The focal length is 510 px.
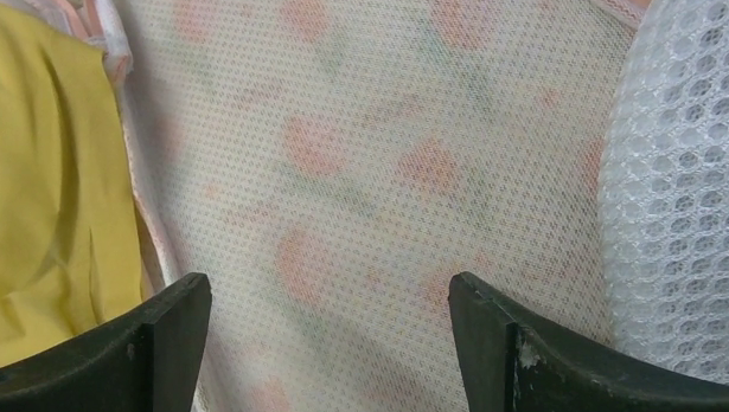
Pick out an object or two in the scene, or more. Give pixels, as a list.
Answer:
- round white mesh bag (723, 174)

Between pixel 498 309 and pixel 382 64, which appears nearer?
pixel 498 309

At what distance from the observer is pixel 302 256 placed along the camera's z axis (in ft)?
0.60

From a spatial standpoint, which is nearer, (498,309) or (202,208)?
(498,309)

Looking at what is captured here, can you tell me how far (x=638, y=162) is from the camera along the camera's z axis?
0.10 m

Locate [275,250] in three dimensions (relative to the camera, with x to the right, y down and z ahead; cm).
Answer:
(-3.3, 1.6, 18.6)

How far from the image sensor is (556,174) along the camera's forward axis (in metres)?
0.16

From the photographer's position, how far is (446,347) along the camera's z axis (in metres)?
0.16

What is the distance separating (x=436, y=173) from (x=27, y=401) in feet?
0.44

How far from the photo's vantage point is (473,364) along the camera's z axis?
0.411ft

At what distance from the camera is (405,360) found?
0.543 ft

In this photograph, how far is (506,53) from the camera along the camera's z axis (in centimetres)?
17.0

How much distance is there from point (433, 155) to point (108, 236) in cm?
12.1

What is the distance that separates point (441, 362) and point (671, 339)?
0.249 feet

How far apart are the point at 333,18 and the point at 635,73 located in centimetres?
12.1

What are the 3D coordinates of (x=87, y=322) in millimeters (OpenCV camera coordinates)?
(-104, 44, 183)

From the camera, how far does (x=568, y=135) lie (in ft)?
0.53
